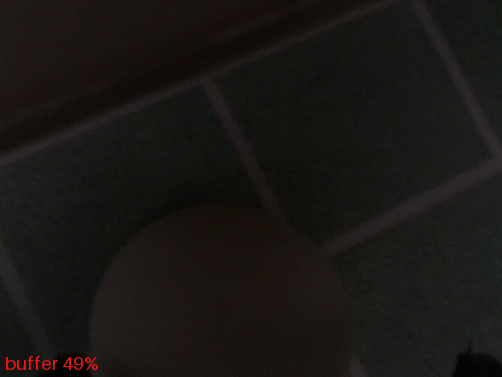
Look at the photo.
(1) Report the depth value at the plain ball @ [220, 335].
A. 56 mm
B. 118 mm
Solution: B
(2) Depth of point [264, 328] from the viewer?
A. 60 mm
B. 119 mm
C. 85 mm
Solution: B
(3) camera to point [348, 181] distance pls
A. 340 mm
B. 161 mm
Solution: B
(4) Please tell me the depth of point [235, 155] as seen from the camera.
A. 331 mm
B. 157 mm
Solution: B
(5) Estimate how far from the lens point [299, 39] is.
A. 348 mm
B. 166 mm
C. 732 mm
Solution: B
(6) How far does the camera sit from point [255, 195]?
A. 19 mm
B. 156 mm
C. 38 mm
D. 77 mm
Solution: B
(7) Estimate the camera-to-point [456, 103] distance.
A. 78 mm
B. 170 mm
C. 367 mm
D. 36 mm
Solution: B
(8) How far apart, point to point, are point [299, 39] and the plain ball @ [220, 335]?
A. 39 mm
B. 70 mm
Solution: B
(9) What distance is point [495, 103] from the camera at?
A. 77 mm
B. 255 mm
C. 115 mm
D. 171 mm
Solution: D
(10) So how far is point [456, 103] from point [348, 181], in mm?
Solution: 29 mm
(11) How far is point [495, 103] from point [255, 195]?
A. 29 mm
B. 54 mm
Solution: B
